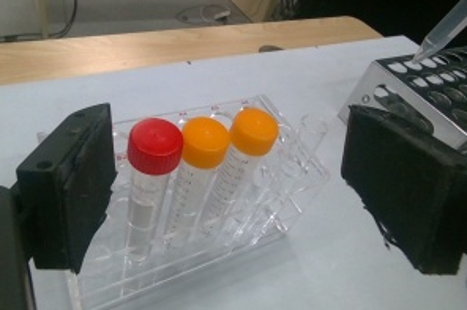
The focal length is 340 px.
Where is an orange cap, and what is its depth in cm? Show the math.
Position in the image: (207, 140)
Edges: (205, 117), (205, 167)
Size in pixels = 167 − 117 = 50 px
Real size ≈ 2.1 cm
Depth = focal length × real size / size in pixels = 340 × 2.1 / 50 = 14.3 cm
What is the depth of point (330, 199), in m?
0.29
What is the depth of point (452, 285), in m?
0.25
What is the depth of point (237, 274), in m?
0.23
